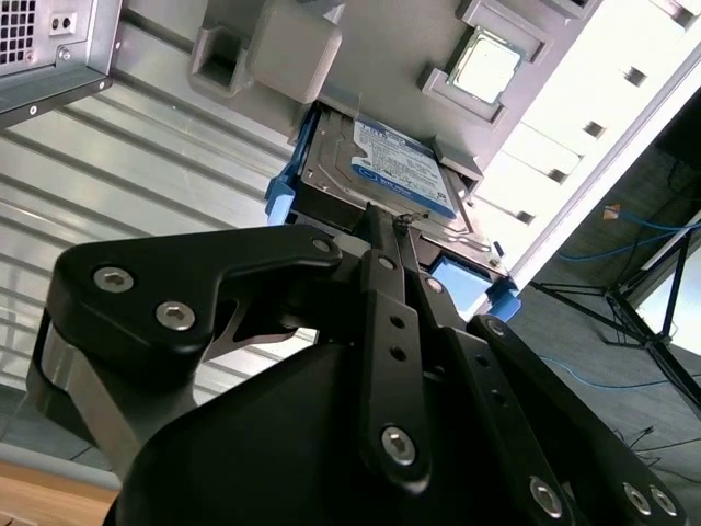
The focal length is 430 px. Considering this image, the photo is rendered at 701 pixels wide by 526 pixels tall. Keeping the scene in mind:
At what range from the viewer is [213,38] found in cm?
25.4

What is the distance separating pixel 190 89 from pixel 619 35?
287 millimetres

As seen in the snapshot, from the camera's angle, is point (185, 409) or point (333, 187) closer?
point (185, 409)

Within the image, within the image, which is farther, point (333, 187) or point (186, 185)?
point (186, 185)

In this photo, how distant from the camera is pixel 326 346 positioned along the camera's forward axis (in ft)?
0.29

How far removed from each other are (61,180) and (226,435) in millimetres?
358

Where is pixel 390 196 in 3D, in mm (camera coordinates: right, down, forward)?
(19, -29, 197)

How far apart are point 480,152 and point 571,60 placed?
0.08 m

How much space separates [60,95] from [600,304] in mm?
1465

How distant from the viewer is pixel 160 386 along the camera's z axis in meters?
0.07

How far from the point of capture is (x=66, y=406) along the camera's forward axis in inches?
3.21

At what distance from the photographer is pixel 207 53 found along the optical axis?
0.838 feet

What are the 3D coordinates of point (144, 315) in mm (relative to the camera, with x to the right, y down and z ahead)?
(-33, 9, 70)

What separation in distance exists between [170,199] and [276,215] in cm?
21.3

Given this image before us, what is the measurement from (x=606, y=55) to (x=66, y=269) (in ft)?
1.09

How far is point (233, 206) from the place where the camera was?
0.35 metres

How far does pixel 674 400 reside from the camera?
63.41 inches

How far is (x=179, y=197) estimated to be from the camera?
344 millimetres

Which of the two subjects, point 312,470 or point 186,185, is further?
point 186,185

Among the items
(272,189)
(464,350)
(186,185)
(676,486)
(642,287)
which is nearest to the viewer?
(464,350)

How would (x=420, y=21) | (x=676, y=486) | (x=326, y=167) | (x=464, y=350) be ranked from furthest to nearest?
(x=676, y=486) > (x=420, y=21) > (x=326, y=167) > (x=464, y=350)

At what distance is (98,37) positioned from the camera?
27.3 cm

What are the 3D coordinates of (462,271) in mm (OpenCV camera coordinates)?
(48, 5, 185)
